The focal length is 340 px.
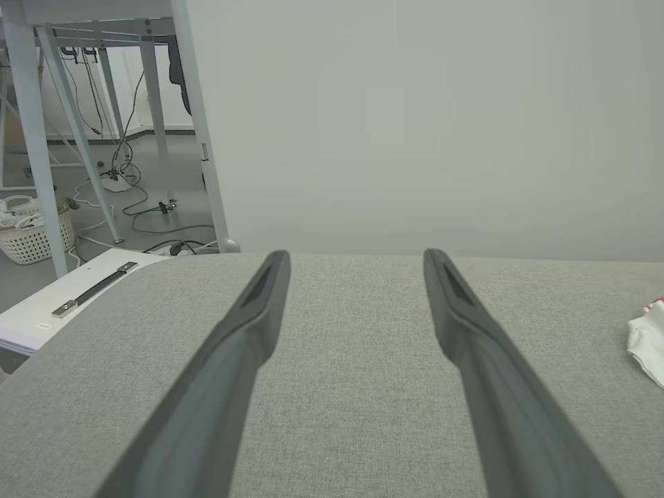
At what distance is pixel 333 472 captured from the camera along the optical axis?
218 millimetres

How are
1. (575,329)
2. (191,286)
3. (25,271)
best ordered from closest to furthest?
(575,329) → (191,286) → (25,271)

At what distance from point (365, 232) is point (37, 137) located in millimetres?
846

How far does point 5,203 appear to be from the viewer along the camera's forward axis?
122.1cm

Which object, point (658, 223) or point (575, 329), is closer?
point (575, 329)

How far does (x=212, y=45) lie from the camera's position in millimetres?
554

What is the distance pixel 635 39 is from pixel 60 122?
3.221 meters

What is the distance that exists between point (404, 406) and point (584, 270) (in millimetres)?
334

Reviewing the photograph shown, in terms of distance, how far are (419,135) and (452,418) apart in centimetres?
46.8

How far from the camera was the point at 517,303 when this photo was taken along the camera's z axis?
0.350 metres

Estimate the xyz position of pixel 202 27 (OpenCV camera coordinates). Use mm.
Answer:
(-213, -365, 542)

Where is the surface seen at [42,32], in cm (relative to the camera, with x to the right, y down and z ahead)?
(-84.8, -63.4, 94.6)

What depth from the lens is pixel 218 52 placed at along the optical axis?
21.96 inches

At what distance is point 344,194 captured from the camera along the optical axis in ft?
2.158

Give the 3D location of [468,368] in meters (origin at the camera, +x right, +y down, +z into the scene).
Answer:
(0.030, 0.026, 0.074)

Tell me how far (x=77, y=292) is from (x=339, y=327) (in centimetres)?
67.4

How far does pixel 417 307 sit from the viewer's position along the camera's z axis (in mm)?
349

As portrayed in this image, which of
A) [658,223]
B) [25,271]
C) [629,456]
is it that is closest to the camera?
[629,456]

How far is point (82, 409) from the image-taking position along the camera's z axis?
0.268 metres

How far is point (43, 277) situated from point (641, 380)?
56.79 inches

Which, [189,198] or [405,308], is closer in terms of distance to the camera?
[405,308]

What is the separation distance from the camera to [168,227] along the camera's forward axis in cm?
140.8
